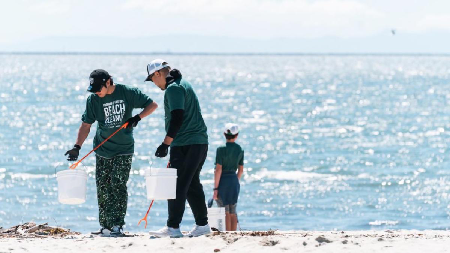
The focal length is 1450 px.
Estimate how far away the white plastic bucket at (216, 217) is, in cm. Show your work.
Edges: (219, 207), (219, 231)
Real size ~ 29.3 cm
Apparent size = 231 - 207 = 24 px
Distance = focal length * real size / apparent size = 1450 * 29.3 / 24 = 1770.2 cm
